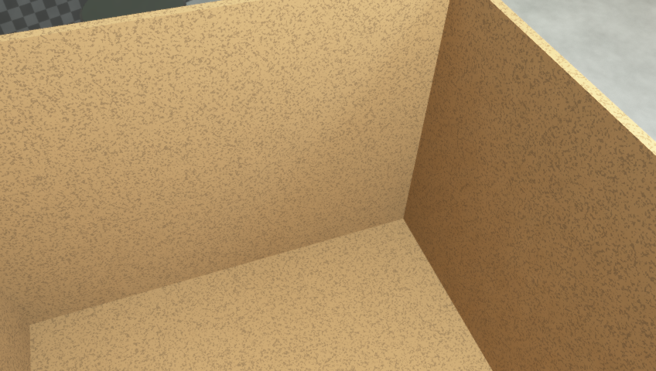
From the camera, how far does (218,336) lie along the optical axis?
0.386 m

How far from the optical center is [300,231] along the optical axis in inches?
16.65

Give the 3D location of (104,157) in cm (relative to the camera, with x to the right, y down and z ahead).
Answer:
(-12.3, -1.6, 30.7)

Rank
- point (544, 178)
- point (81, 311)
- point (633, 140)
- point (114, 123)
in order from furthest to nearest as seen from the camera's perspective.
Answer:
point (81, 311)
point (114, 123)
point (544, 178)
point (633, 140)

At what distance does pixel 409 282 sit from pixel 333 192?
0.091 meters

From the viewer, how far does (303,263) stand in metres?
0.429

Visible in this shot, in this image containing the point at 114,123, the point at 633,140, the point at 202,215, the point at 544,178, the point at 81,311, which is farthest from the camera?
the point at 81,311

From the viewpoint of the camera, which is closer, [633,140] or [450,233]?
[633,140]

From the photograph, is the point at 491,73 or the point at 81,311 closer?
the point at 491,73

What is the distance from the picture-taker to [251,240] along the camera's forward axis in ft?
1.343

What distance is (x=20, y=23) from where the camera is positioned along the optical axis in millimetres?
672

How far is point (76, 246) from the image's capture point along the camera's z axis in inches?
13.75

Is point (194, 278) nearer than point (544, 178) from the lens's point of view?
No

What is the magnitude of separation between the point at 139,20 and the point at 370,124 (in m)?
0.161

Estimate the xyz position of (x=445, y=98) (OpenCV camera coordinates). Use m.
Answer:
(0.073, -0.054, 0.346)

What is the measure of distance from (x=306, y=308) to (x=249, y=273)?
5.2 centimetres

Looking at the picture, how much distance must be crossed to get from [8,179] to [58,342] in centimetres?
14.0

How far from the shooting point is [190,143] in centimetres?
32.2

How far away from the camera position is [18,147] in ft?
0.929

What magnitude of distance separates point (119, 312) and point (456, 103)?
273mm

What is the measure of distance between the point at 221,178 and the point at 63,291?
137 millimetres

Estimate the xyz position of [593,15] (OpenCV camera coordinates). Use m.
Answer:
(0.332, -0.213, 0.694)

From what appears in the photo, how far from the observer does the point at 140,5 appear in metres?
0.409
